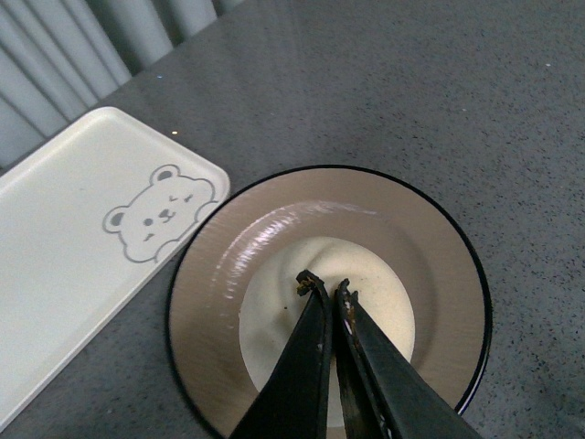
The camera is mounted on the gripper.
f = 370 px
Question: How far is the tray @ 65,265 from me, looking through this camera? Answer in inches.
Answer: Approximately 14 inches.

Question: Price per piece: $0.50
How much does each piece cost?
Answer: $0.50

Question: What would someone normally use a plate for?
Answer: Serving or holding food.

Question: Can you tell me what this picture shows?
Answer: A dark gripper reaches over a round, pale item on a dark-rimmed plate, beside a white board or tray with a bear drawing, all on a dark speckled surface.

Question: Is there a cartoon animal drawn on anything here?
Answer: Yes, there is a simple line drawing of a bear's face.

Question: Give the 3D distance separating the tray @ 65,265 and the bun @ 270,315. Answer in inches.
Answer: Looks like 13 inches.

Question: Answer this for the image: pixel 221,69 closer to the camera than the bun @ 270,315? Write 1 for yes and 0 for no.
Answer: 0

